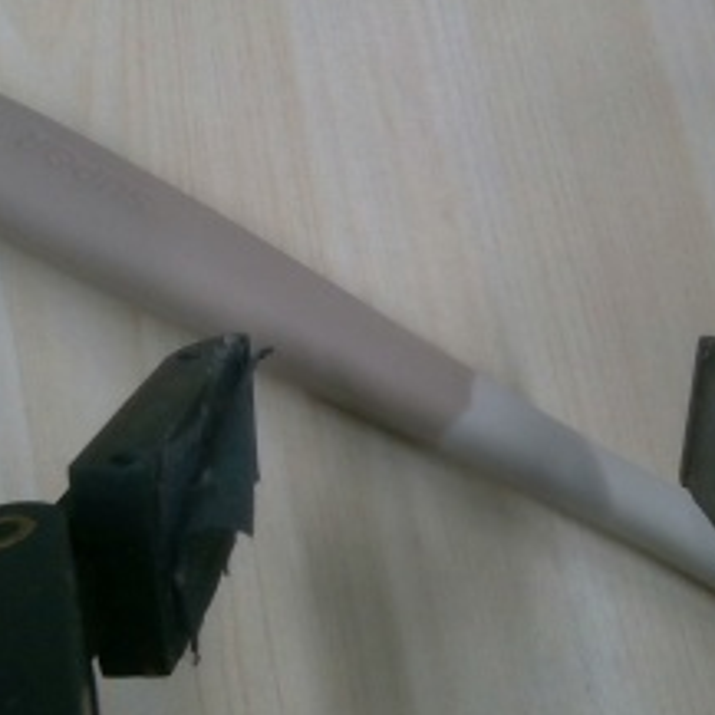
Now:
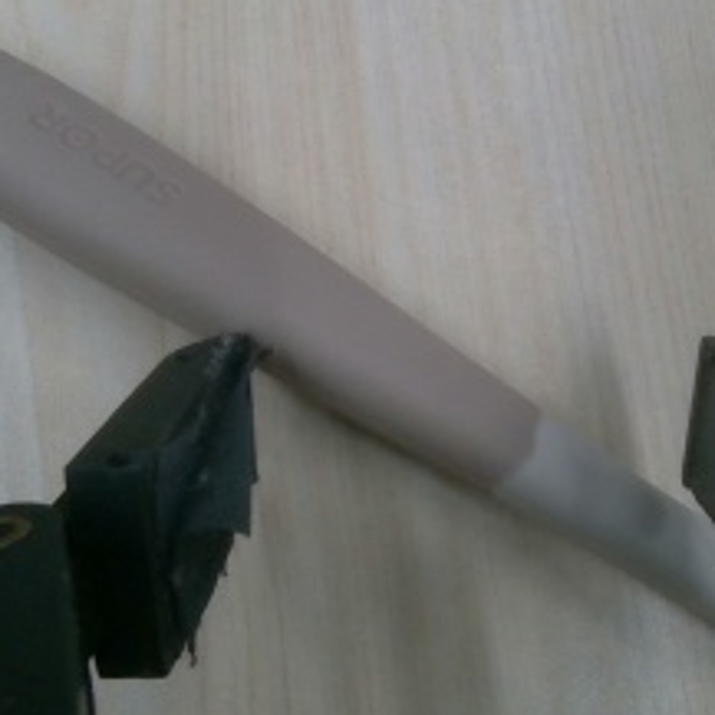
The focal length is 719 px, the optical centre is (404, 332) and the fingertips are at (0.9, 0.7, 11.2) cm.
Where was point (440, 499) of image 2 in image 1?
[391, 455]
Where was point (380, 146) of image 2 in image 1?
[321, 159]
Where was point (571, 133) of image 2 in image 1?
[485, 142]
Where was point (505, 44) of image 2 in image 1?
[424, 69]
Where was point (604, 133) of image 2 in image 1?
[513, 141]
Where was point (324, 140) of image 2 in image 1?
[272, 155]
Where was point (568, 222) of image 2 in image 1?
[487, 216]
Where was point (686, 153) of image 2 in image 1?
[583, 154]
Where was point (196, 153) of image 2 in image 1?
[159, 170]
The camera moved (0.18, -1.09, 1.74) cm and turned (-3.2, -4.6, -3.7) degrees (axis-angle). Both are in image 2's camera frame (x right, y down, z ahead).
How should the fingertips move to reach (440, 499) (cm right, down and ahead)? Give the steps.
Same point in image 1: (391, 455)
Lens distortion: small
With the camera's turn undone = (391, 455) rotated by (3.2, 4.6, 3.7) degrees = (442, 415)
Shift in y = 415 - 499 = -84 px
Pixels from centre = 415 - 332 = 83 px
Depth = (focal length × move down - pixels from centre × move ahead) / shift = (719 × (-1.09) - 83 × 1.74) / (-84) = (-783.71 - 144.42) / (-84) = -928.13 / (-84) = 11.0 cm
Right of the camera = (x - centre x) × depth / focal length = (440 - 404) × 11.0 / 719 = 0.6 cm
Down from the camera = (y - centre y) × depth / focal length = (499 - 332) × 11.0 / 719 = 2.6 cm
From the fingertips = (right, down, depth) - fingertips = (0.6, 2.6, 11.0) - (0.9, 0.7, 11.2) = (-0.3, 1.9, -0.2) cm
Between the fingers? maybe
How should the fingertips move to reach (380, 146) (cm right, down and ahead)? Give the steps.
Same point in image 1: (321, 159)
Lens distortion: small
With the camera's turn undone = (321, 159) rotated by (3.2, 4.6, 3.7) degrees = (391, 114)
Shift in y = 114 - 146 = -32 px
Pixels from centre = 114 - 332 = -218 px
Depth = (focal length × move down - pixels from centre × move ahead) / shift = (719 × (-1.09) - (-218) × 1.74) / (-32) = (-783.71 - (-379.32)) / (-32) = -404.39 / (-32) = 12.6 cm
Right of the camera = (x - centre x) × depth / focal length = (380 - 404) × 12.6 / 719 = -0.4 cm
Down from the camera = (y - centre y) × depth / focal length = (146 - 332) × 12.6 / 719 = -3.3 cm
From the fingertips = (right, down, depth) - fingertips = (-0.4, -3.3, 12.6) - (0.9, 0.7, 11.2) = (-1.3, -4.0, 1.4) cm
Between the fingers? no
